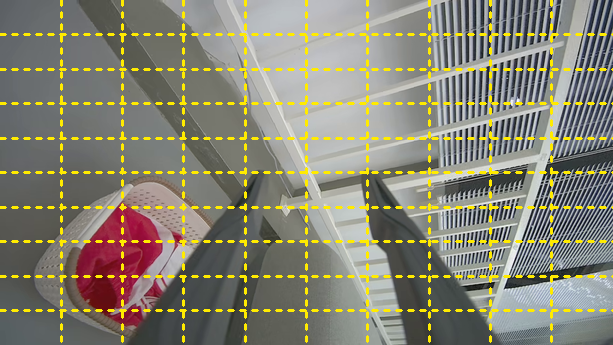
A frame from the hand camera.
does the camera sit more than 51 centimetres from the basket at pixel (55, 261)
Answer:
no
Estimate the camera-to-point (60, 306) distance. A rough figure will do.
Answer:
about 31 centimetres
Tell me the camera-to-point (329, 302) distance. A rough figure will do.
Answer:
about 59 centimetres
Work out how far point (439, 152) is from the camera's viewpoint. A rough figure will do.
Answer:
about 87 centimetres
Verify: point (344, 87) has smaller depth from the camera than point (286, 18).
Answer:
no
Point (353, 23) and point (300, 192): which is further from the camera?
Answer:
point (300, 192)
